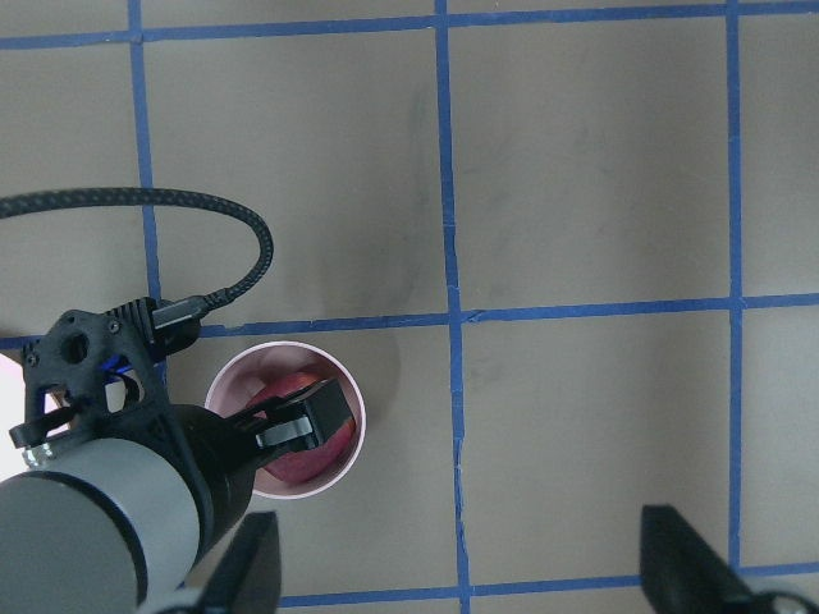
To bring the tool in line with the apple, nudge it left.
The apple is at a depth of 45.9 centimetres.
